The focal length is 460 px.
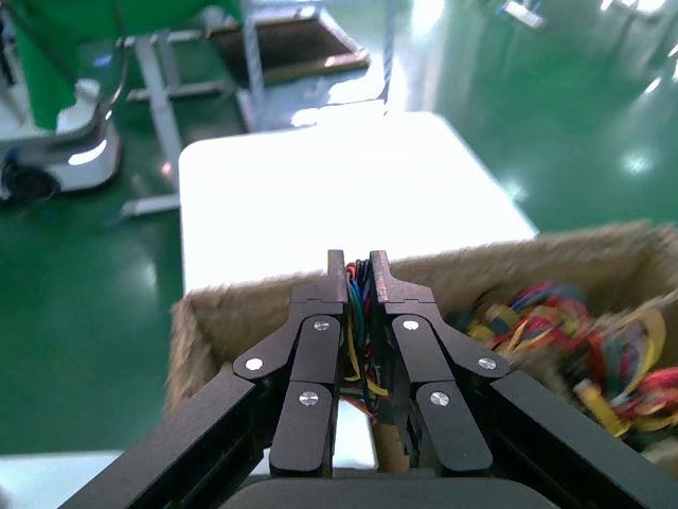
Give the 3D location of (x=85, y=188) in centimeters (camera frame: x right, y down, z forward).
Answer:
(-97.7, -25.5, 174.5)

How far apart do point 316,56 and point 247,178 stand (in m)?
1.102

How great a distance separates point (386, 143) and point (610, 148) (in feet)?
5.022

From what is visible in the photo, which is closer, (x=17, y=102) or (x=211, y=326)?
(x=211, y=326)

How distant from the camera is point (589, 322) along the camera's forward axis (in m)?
0.306

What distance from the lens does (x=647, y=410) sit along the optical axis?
0.260m

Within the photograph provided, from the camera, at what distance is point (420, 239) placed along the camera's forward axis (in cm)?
77.0

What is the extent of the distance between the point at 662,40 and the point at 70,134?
3202 mm

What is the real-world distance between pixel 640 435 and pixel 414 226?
1.780 ft

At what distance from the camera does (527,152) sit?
202.8 centimetres

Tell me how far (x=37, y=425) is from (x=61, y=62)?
96.3 cm

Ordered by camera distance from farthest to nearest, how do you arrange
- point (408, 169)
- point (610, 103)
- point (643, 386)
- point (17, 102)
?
point (610, 103) → point (17, 102) → point (408, 169) → point (643, 386)

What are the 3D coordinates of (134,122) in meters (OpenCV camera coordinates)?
(-0.964, -0.619, 2.141)

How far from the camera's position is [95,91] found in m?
1.752

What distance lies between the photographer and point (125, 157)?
6.373 feet

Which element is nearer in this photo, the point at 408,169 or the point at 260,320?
the point at 260,320

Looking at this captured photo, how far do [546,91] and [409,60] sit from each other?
76.8 centimetres

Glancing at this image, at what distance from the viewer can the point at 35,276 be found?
1.495 m

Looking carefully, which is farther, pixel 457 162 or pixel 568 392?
pixel 457 162

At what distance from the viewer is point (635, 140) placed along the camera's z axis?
2.066 m

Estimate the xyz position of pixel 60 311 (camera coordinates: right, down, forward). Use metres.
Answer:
(-0.860, 0.175, 1.395)

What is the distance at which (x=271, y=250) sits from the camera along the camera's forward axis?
0.760m

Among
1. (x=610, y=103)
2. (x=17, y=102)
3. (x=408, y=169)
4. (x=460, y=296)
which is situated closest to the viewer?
(x=460, y=296)
